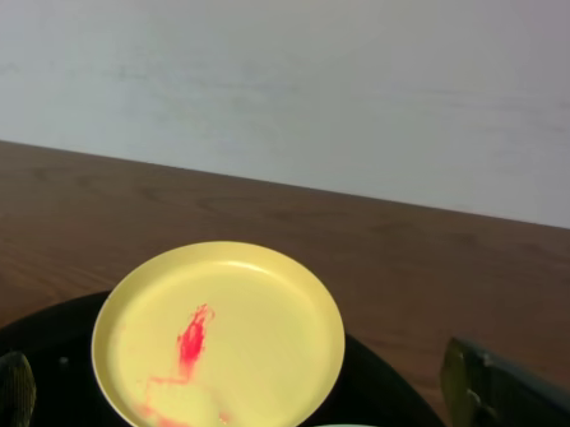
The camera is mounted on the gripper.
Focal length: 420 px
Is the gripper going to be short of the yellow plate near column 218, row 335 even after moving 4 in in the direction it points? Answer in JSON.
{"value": true}
